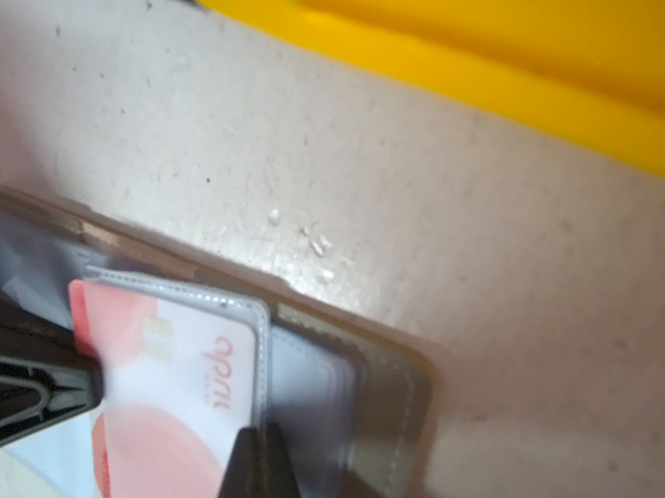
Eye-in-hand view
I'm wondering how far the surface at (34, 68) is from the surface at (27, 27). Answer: 1.1 cm
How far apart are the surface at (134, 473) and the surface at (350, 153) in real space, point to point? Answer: 10.6 cm
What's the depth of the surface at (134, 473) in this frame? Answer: 11.4 cm
